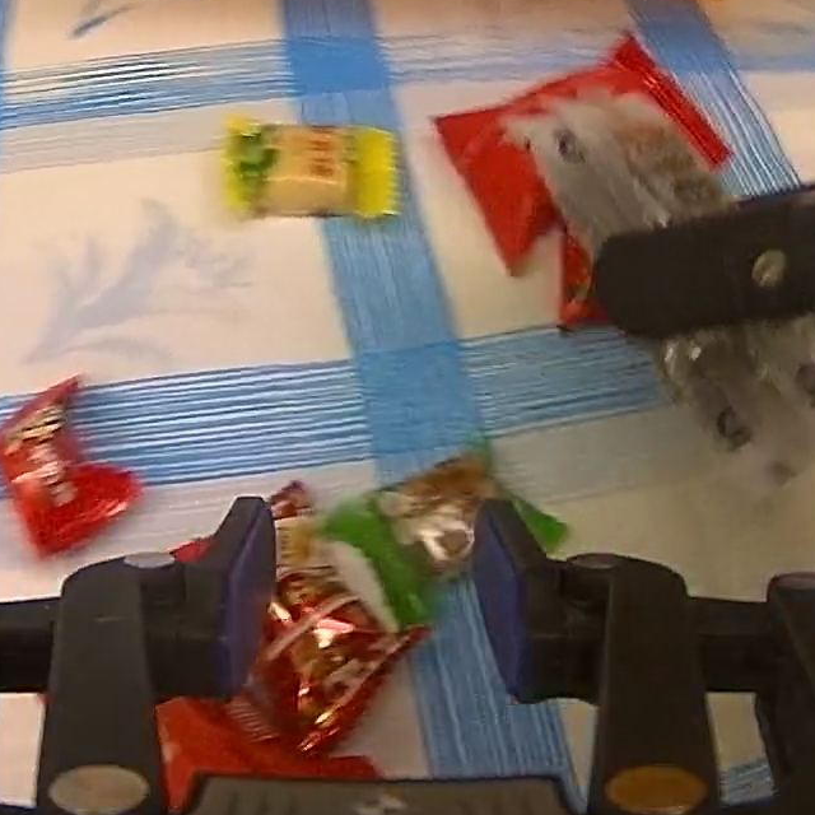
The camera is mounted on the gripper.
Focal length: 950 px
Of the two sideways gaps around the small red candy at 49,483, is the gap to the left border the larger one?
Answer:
no
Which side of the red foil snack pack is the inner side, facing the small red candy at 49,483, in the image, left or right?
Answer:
left
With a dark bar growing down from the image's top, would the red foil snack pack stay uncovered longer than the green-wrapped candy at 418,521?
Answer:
yes
